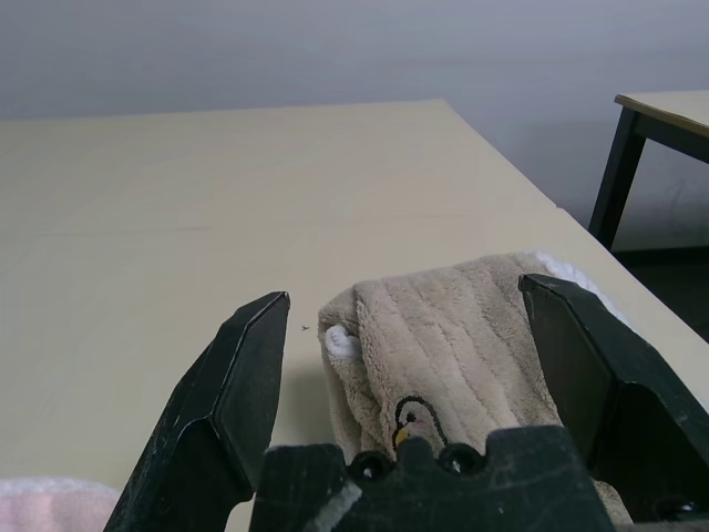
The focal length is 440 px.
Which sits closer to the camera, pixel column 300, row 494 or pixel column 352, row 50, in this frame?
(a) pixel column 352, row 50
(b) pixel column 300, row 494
b

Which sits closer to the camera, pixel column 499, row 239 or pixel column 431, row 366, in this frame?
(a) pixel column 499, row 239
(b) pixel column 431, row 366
b

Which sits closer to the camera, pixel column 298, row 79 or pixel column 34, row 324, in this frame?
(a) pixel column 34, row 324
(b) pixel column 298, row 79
a

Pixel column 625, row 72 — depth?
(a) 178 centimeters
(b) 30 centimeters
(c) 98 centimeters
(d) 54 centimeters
c

